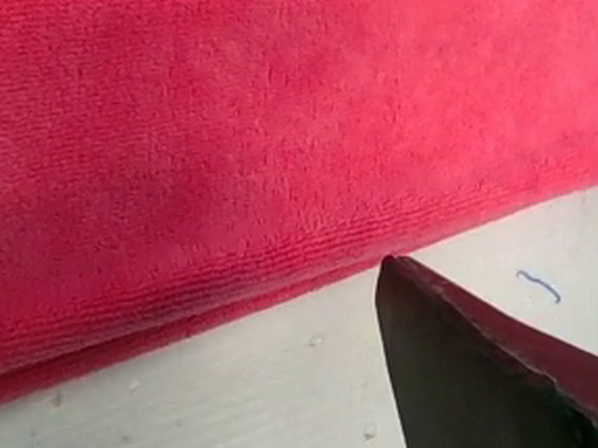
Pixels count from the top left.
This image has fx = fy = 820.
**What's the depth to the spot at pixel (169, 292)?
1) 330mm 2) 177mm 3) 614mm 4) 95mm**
2

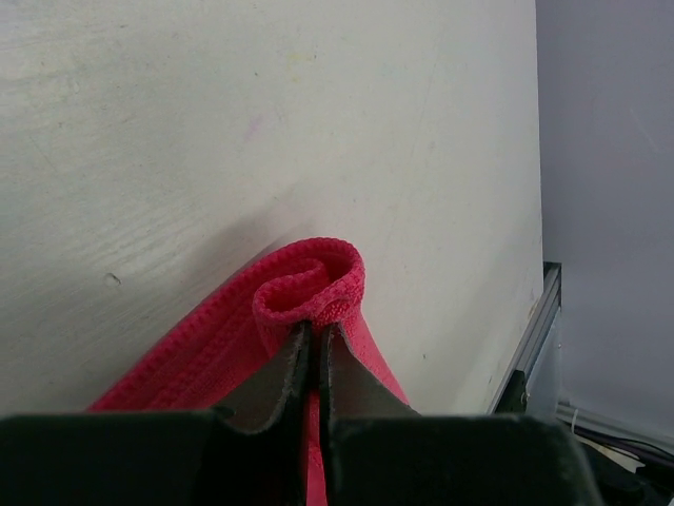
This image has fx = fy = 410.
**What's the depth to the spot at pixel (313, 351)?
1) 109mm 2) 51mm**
1

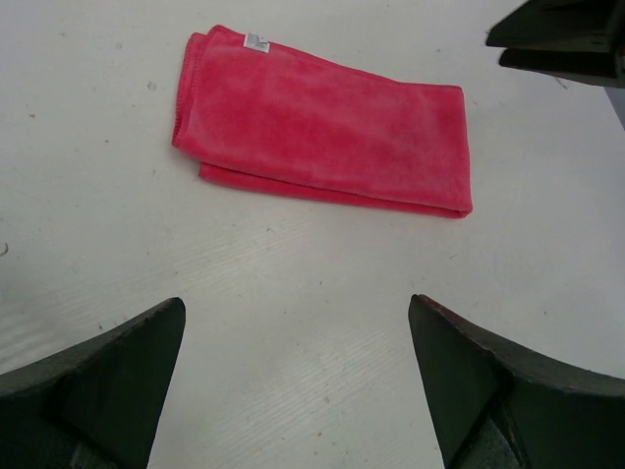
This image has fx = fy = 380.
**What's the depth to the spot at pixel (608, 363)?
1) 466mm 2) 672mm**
1

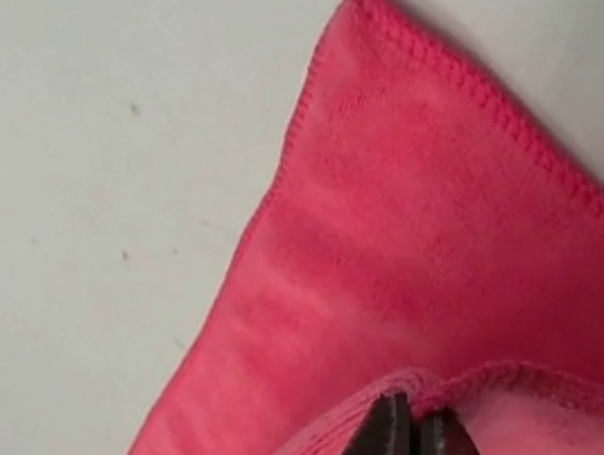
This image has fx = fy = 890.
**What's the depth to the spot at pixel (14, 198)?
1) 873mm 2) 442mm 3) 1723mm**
2

